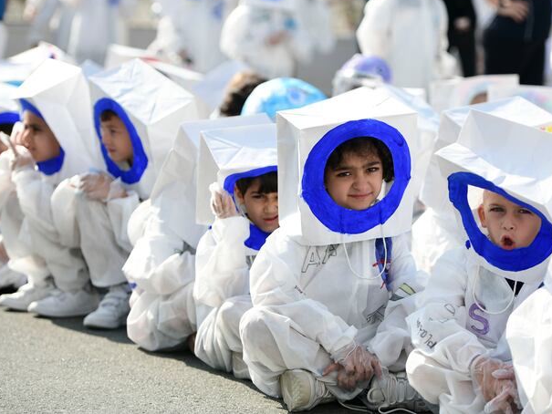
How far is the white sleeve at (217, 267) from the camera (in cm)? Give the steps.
Edge pixels: (220, 218), (217, 307)
Real span ≈ 31.7 cm
Span in pixels = √((220 − 217)² + (307 − 218)²) = 89 px
Focal length ≈ 1270 px
Depth = focal length × real span ÷ span in pixels = 1270 × 31.7 ÷ 89 = 452.3 cm
